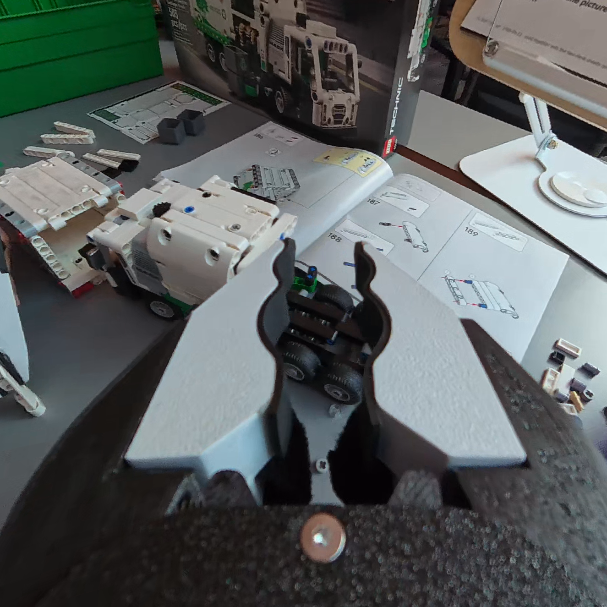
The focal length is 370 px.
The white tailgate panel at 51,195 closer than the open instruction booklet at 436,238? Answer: Yes.
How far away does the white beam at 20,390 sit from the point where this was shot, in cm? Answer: Roughly 23.1 centimeters.
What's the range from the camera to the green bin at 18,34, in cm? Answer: Roughly 43.2 centimeters.
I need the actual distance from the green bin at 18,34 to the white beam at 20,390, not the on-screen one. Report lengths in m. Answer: Roughly 0.444 meters.
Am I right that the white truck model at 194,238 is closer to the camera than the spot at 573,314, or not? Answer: Yes.
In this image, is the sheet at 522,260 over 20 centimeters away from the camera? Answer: Yes.
